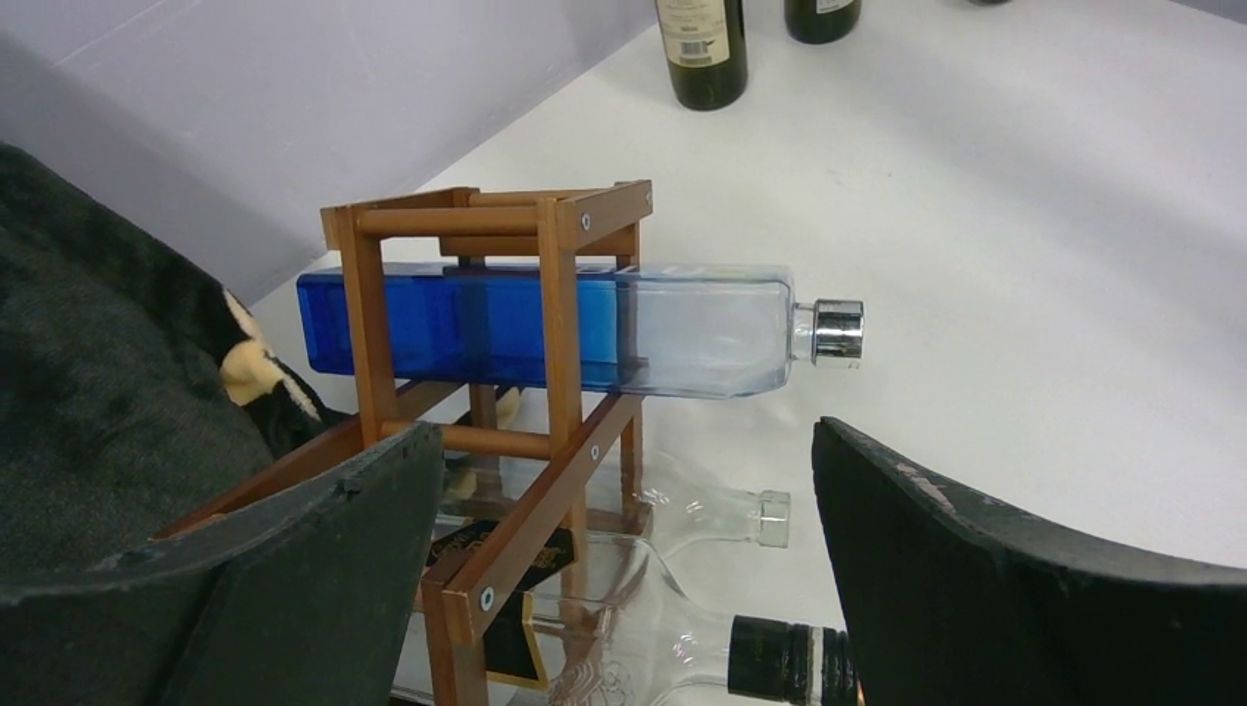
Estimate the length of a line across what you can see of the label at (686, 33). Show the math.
Real span ≈ 5.7 cm
Edge pixels: (662, 33), (727, 33)
Apparent span = 727 − 662 = 65 px
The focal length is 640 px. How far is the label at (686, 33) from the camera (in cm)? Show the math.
Depth = focal length × real span / apparent span = 640 × 5.7 / 65 = 56.1 cm
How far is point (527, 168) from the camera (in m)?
0.636
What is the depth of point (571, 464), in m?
0.277
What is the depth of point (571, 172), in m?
0.619
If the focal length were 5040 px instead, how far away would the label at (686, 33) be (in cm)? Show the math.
Depth = focal length × real span / apparent span = 5040 × 5.7 / 65 = 442.0 cm
